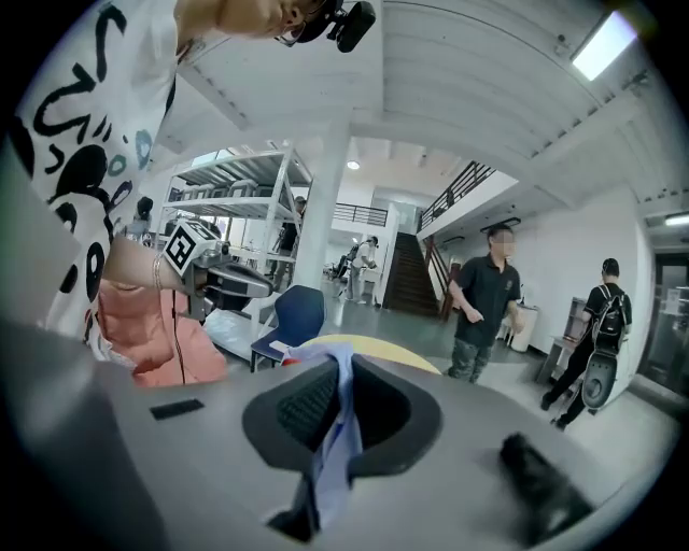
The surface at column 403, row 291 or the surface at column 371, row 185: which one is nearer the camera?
the surface at column 403, row 291
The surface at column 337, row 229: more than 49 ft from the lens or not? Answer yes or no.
no
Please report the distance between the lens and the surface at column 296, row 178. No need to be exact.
approximately 5 ft
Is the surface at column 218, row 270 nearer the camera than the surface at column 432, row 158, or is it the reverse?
the surface at column 218, row 270
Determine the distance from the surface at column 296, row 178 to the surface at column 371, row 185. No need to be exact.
approximately 22 ft
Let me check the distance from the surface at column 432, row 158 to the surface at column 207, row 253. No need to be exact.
approximately 28 ft
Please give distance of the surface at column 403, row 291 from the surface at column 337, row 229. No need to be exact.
approximately 16 ft
